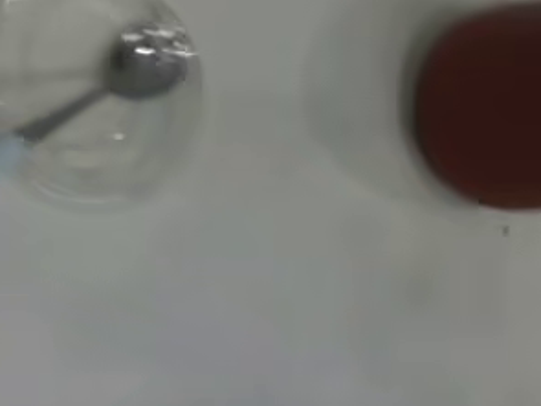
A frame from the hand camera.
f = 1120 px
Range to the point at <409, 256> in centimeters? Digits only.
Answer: 50.6
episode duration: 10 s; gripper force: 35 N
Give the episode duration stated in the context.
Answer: 10 s
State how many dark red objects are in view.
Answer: There is one dark red object.
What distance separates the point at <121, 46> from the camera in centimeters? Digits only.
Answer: 41.9
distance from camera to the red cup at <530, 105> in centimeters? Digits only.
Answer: 45.0
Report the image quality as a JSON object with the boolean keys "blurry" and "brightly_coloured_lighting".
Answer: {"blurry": true, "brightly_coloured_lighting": false}
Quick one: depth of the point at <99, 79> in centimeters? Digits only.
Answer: 41.4
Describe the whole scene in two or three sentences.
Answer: A clear, round glass or plastic container with a spoon-like metal utensil in it sits at the upper left of a pale grey surface. A dark red, rounded object is cut off by the right edge of the view. The rest of the surface is mostly empty, apart from a tiny dark speck below the red object.
